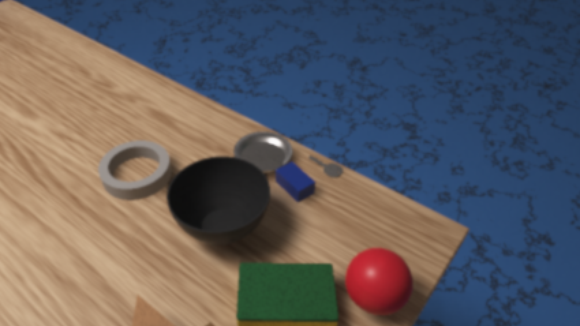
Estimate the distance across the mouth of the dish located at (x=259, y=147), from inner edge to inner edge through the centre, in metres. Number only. 0.089
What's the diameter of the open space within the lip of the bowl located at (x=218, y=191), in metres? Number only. 0.125
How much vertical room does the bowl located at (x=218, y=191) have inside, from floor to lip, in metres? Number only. 0.067
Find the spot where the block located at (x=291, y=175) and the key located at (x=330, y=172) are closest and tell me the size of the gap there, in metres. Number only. 0.039
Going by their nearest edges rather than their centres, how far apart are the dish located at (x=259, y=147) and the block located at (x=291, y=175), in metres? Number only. 0.007
